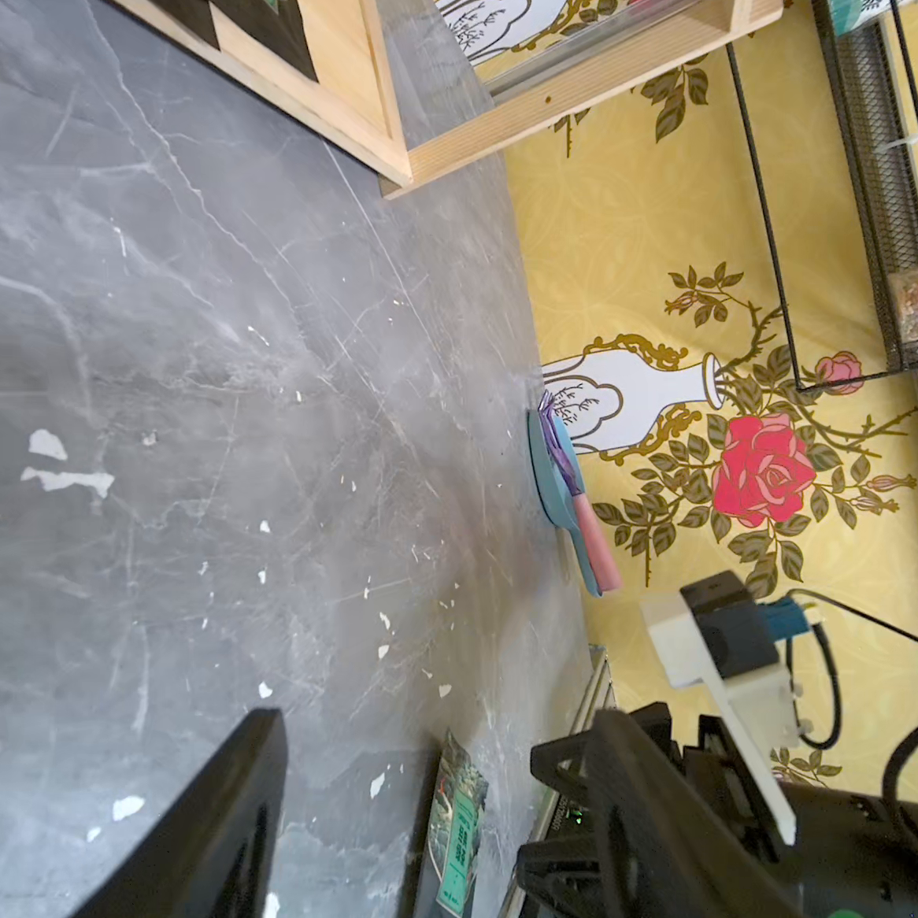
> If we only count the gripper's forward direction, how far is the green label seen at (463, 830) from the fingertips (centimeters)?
10.5
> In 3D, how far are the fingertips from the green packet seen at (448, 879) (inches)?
9.2
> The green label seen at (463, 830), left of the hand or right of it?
right
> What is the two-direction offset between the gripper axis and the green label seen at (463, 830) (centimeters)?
right by 1.9, down by 22.0
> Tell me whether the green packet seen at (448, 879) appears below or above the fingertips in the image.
below
